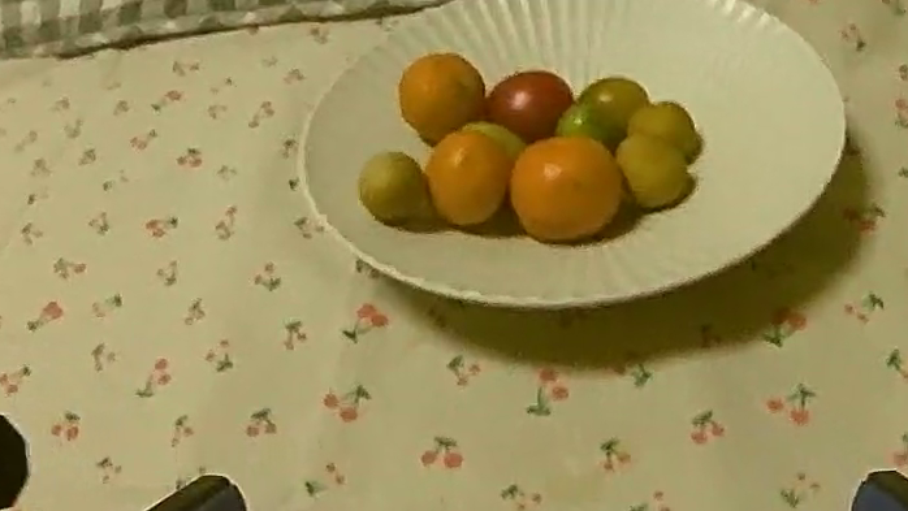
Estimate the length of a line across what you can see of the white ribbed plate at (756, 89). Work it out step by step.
True size ≈ 21.0 cm
Edge pixels: (301, 155), (844, 128)
Size in pixels = √((844 − 301)² + (155 − 128)²) = 544 px
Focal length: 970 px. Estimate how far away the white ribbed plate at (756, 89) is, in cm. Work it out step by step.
Depth = focal length × true size ÷ size in pixels = 970 × 21.0 ÷ 544 = 37.4 cm
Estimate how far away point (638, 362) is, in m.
0.331
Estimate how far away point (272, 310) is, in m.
0.364
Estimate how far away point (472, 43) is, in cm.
44.0
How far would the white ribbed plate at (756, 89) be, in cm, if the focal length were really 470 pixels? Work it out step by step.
Depth = focal length × true size ÷ size in pixels = 470 × 21.0 ÷ 544 = 18.1 cm
